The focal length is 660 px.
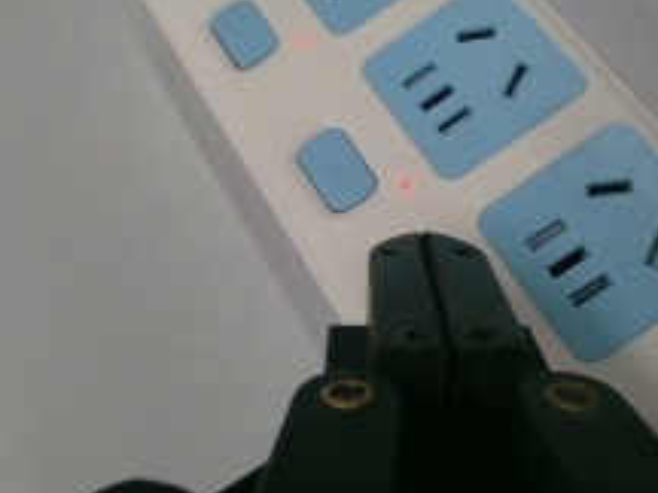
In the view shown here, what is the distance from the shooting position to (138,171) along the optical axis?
18.4 cm

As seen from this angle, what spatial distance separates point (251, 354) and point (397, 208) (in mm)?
56

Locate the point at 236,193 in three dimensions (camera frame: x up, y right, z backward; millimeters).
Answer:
(14, -24, -174)

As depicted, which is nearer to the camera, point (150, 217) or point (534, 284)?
point (534, 284)

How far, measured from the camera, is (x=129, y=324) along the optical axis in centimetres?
17.3

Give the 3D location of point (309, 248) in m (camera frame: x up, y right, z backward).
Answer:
(0.000, -0.004, -0.134)

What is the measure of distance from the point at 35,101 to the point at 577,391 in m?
0.185

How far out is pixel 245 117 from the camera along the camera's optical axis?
146 millimetres

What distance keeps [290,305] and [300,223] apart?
0.032m

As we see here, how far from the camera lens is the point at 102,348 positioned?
0.173 m

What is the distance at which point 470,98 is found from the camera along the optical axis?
0.131 meters

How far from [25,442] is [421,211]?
0.119m

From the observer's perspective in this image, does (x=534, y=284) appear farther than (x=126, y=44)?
No

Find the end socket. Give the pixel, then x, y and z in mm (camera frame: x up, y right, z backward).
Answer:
[604, 238], at (1, 49, -117)

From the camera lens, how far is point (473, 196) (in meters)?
0.126

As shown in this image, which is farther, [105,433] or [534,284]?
[105,433]

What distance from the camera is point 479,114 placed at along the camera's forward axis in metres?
0.129

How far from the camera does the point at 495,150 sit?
127 millimetres
